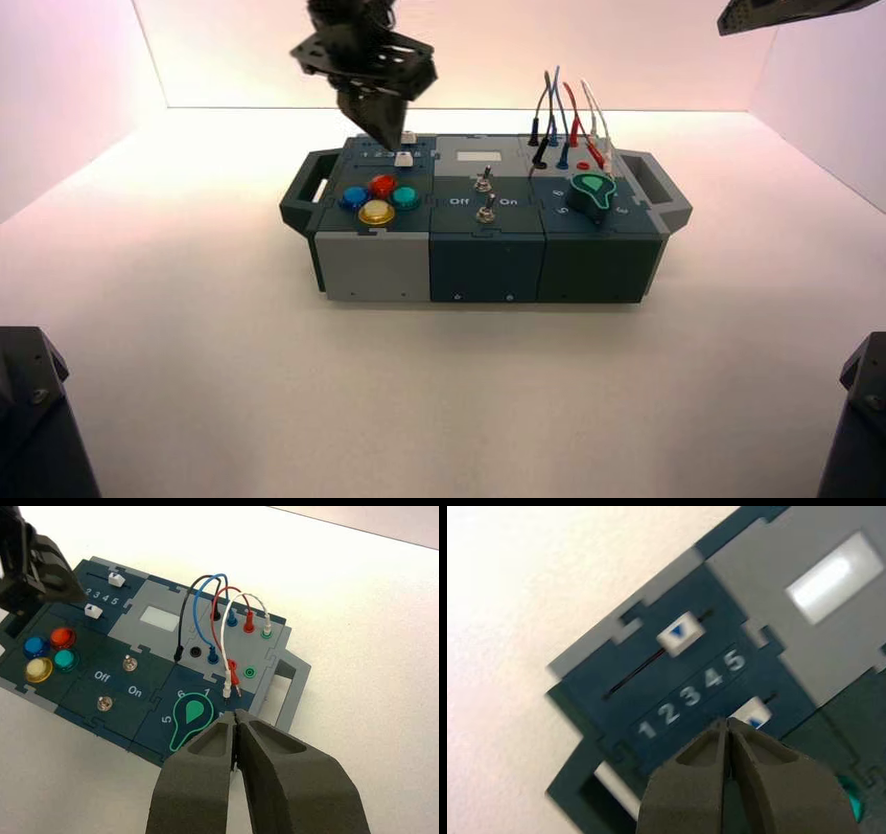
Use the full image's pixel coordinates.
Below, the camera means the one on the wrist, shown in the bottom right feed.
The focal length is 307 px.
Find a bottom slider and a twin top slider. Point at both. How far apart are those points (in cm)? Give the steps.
Bottom slider: at (755, 714), depth: about 15.1 cm
Twin top slider: at (680, 634), depth: about 14.5 cm
Offset in the image plane: about 5.3 cm
Depth offset = 15.1 - 14.5 = 0.6 cm
Straight-line distance = sqrt(offset in the image plane^2 + depth offset^2) = sqrt(5.3^2 + 0.6^2) = 5.3 cm
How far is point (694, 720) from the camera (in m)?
0.16
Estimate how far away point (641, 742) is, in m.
0.16
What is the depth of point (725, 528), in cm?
15.6
